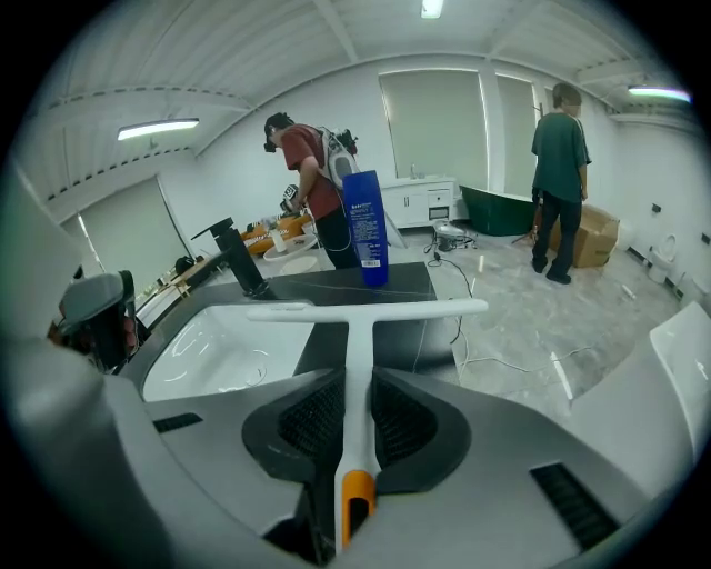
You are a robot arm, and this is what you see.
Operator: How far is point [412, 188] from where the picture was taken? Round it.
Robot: Close to 202 cm.
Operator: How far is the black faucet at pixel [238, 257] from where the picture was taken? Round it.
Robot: Close to 33 cm.
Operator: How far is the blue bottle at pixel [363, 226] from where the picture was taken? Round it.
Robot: Close to 23 cm.
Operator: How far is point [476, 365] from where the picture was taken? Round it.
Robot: Close to 81 cm.
